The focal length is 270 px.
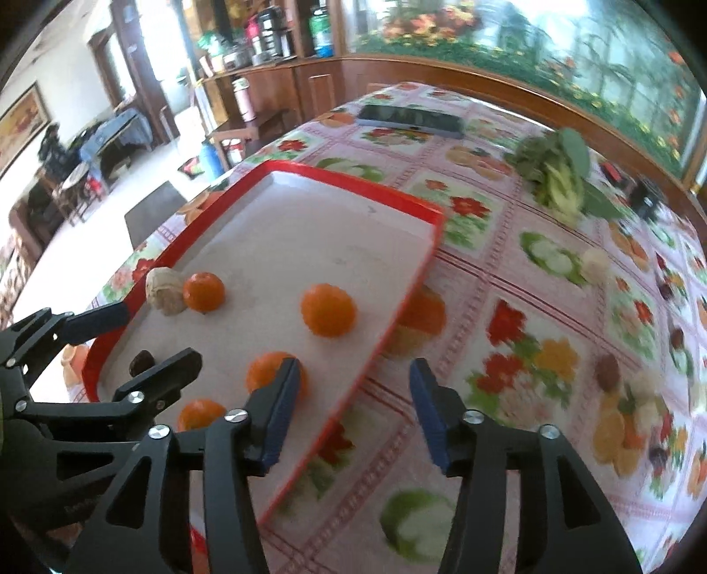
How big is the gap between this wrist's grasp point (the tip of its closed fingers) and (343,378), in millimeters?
42

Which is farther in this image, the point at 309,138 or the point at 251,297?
the point at 309,138

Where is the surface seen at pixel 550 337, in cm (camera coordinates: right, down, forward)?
(15.6, 3.3, 16.9)

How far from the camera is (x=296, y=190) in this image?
10.69 inches

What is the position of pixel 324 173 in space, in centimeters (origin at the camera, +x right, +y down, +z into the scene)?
(-2.6, -11.8, 24.5)

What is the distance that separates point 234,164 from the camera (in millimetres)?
1437

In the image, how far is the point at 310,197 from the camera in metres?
0.26

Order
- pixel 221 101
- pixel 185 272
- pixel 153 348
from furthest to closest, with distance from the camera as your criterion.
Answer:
pixel 221 101 → pixel 185 272 → pixel 153 348

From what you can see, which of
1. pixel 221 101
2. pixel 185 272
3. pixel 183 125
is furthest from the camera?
pixel 183 125

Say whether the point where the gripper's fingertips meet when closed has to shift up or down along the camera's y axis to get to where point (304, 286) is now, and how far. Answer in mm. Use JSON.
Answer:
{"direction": "up", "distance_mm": 43}

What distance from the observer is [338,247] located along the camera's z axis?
0.23m

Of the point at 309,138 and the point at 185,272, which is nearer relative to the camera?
the point at 185,272

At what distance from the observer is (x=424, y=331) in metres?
0.18

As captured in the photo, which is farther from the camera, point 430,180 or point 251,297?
point 430,180

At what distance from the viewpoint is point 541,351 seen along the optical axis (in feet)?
0.54

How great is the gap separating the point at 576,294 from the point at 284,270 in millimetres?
262

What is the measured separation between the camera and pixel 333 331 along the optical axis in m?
0.17

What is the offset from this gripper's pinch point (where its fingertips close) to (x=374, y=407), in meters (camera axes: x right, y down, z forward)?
(0.014, 0.034, 0.030)

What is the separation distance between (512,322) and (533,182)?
8.60 inches

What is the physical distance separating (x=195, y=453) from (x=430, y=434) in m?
0.08

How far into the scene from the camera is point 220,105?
1447 mm

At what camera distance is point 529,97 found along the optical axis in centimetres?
69.1

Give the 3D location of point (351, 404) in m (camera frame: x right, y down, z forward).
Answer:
(0.000, 0.069, 0.162)

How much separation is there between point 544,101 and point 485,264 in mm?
1085

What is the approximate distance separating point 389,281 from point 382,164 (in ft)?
0.57

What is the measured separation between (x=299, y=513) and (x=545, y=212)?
0.36 m

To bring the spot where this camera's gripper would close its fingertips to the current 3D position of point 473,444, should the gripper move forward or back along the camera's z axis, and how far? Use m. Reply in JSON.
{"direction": "back", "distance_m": 0.063}
